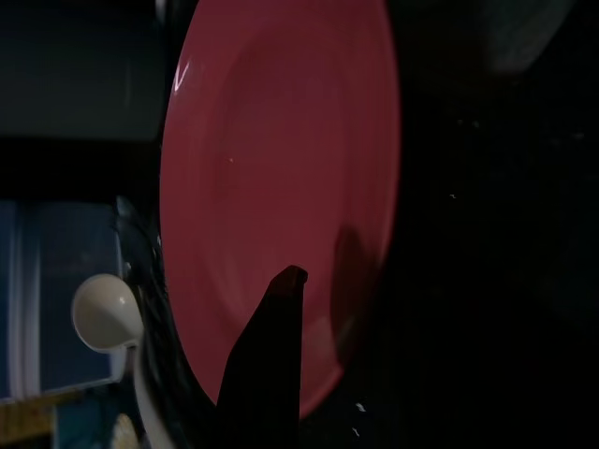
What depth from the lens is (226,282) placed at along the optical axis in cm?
20.5

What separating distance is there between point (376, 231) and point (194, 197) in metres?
0.169

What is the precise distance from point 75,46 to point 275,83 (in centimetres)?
20.8

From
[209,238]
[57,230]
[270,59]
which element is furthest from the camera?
[57,230]

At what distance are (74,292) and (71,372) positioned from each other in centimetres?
10.9

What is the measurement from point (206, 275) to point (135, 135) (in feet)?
0.679

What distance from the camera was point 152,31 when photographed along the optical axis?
31.0 cm

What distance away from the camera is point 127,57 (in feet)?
0.997

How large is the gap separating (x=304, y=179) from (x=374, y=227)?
0.211 feet

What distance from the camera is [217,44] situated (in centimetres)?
20.5

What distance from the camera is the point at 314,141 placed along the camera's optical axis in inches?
5.72

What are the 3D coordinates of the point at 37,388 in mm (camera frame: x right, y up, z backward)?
(-296, -187, -422)

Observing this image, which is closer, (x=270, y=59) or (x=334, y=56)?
(x=334, y=56)

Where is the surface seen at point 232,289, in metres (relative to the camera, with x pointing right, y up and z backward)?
(-0.037, -0.035, -0.200)

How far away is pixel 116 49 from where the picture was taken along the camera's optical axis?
0.298 meters

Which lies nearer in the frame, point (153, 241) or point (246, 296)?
point (246, 296)

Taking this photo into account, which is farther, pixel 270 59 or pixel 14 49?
pixel 14 49

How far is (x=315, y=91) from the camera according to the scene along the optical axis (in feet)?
0.471

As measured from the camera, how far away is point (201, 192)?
23.3cm

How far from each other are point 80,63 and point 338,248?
0.280 metres

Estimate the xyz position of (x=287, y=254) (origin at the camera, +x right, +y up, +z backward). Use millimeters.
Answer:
(-6, -14, -158)

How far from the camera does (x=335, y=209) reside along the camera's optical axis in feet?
0.433

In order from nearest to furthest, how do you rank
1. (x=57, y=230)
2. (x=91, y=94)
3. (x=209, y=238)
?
(x=209, y=238), (x=91, y=94), (x=57, y=230)
